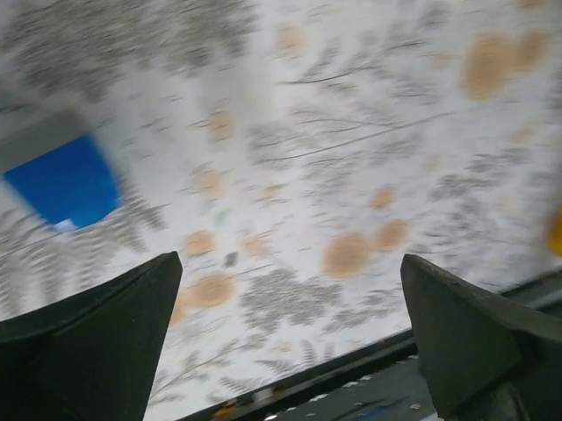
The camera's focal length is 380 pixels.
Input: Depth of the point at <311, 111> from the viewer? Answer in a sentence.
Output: The estimated depth of the point at <311, 111> from the camera is 0.236 meters.
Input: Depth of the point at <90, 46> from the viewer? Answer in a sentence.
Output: The estimated depth of the point at <90, 46> from the camera is 0.184 meters.
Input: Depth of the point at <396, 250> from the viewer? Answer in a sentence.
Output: The estimated depth of the point at <396, 250> from the camera is 0.312 meters.
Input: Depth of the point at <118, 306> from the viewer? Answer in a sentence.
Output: The estimated depth of the point at <118, 306> from the camera is 0.099 meters.
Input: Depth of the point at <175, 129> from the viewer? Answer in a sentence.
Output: The estimated depth of the point at <175, 129> from the camera is 0.213 meters.
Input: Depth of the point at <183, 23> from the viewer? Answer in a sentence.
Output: The estimated depth of the point at <183, 23> from the camera is 0.193 meters.
